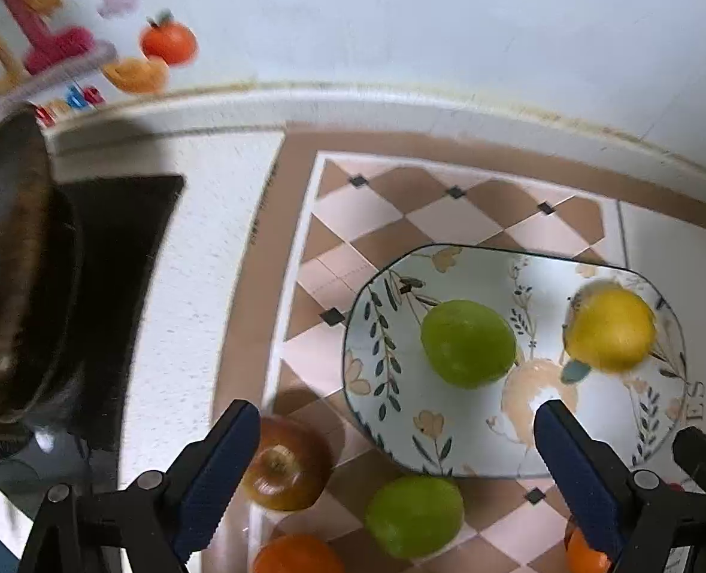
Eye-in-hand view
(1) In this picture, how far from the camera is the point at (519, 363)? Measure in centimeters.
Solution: 23.9 centimeters.
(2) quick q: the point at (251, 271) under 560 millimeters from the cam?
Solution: Yes.
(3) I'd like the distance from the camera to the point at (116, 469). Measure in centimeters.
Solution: 24.2 centimeters.
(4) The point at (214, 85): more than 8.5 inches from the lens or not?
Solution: Yes.
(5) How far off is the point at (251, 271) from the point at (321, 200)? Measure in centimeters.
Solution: 8.2 centimeters.
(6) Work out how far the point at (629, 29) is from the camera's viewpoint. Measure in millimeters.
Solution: 154 millimeters.
